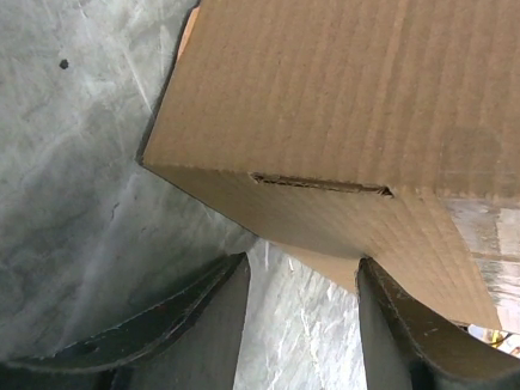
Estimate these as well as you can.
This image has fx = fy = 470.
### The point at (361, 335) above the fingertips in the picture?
No.

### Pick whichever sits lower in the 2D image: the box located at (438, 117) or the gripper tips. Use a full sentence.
The gripper tips are lower in the 2D image.

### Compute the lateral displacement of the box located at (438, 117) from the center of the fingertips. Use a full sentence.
Taken left-right from the claw, the box located at (438, 117) is located 29 mm to the right.

